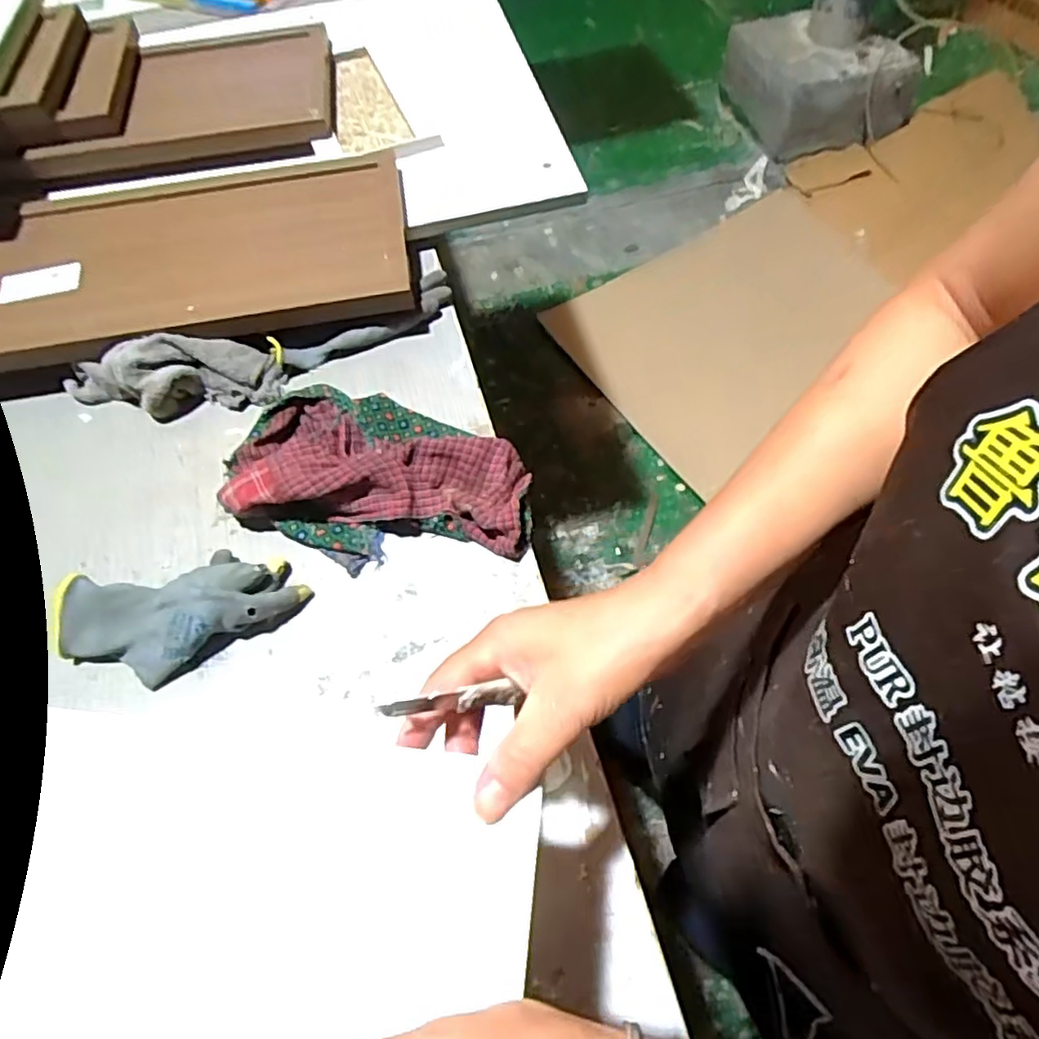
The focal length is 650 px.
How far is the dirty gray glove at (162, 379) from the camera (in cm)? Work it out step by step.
Edges: (65, 381), (286, 380)
Physical size ≈ 21.3 cm
Apparent size = √((286 − 65)² + (381 − 380)²) = 221 px
Distance = focal length × physical size ÷ apparent size = 650 × 21.3 ÷ 221 = 62.6 cm
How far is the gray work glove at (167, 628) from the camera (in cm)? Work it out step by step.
Edges: (52, 643), (311, 598)
Physical size ≈ 21.0 cm
Apparent size = √((311 − 52)² + (643 − 598)²) = 263 px
Distance = focal length × physical size ÷ apparent size = 650 × 21.0 ÷ 263 = 51.9 cm
